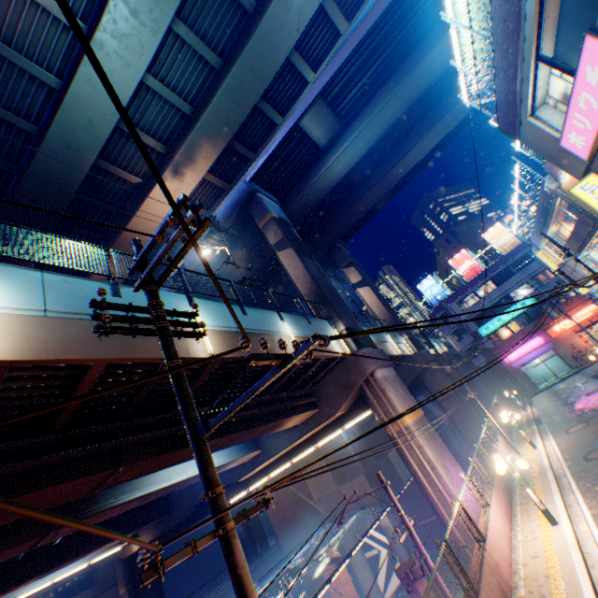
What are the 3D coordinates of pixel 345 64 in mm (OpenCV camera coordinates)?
(3241, -16468, 20953)

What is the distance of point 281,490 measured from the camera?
3041 centimetres

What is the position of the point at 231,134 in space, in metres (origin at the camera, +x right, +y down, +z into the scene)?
(-4.14, -10.07, 18.27)

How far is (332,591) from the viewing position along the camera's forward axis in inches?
992

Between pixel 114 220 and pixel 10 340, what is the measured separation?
58.0 feet

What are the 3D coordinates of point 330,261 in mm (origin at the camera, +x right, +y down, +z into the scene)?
(3877, -4687, 37031)

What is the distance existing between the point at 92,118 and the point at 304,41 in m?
12.6

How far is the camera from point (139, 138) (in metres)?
1.63

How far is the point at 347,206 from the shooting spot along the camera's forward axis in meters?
31.7

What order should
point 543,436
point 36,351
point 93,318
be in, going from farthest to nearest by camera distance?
point 543,436 > point 36,351 > point 93,318

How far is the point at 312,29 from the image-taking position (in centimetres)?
1742

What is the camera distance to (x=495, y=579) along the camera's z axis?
8.10m

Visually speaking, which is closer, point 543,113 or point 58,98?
point 543,113

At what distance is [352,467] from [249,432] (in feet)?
56.1

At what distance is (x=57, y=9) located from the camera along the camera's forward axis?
12.3m

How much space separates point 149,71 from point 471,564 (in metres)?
24.1

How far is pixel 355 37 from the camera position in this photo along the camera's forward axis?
67.3 ft

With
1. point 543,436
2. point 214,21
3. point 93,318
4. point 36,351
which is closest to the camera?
point 93,318

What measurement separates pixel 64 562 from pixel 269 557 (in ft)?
56.0

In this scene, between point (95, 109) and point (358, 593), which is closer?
point (95, 109)

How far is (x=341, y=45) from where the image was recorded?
2111cm

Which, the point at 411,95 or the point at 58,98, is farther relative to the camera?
the point at 411,95

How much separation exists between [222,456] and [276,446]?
3.46m
